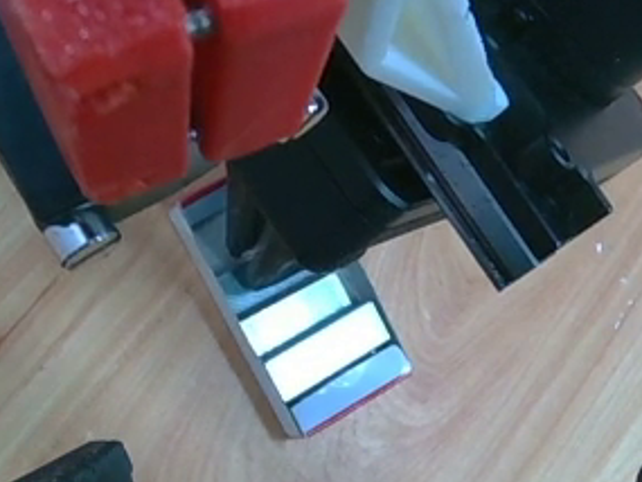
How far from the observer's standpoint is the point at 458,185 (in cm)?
10.9

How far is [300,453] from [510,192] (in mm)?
141

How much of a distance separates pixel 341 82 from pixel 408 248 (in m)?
0.147

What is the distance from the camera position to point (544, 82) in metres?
0.120

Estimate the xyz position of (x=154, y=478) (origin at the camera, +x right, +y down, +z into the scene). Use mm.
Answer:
(-41, 58, 214)

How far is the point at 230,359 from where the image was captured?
22.9 centimetres

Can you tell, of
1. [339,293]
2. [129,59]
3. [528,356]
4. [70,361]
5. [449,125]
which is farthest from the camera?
[528,356]

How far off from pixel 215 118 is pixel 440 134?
4.3cm

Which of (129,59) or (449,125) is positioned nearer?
(129,59)

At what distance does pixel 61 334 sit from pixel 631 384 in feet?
0.592

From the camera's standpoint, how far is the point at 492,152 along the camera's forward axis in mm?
108

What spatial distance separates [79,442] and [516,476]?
5.05 inches

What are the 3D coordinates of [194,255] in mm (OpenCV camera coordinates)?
(-32, 4, 228)

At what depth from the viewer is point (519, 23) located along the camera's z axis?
0.121 metres

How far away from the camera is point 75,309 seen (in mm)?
216

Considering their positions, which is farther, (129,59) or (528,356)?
(528,356)

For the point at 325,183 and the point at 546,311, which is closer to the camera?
the point at 325,183

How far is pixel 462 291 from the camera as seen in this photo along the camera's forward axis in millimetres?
262

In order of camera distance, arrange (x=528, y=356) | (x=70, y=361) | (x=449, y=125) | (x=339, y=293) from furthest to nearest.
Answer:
(x=528, y=356), (x=339, y=293), (x=70, y=361), (x=449, y=125)

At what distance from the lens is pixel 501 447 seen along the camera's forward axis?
257 millimetres

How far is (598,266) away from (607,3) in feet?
0.584

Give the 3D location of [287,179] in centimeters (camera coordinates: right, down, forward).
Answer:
(-0.4, -0.8, 11.5)

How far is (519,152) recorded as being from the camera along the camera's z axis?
0.109 m
